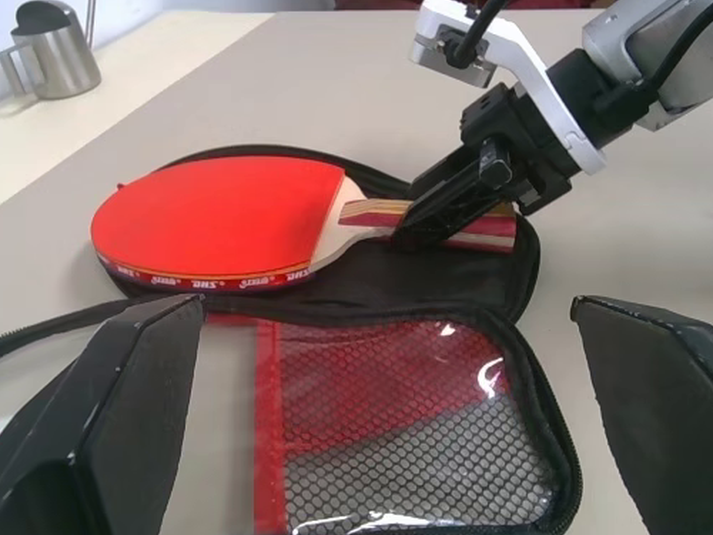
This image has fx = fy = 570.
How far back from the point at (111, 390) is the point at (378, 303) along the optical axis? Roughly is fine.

0.23m

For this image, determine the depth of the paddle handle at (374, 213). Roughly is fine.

0.33m

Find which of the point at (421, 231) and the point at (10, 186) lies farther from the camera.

The point at (10, 186)

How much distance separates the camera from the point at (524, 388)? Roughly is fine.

0.25m

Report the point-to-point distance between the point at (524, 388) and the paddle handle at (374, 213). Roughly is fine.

0.13m

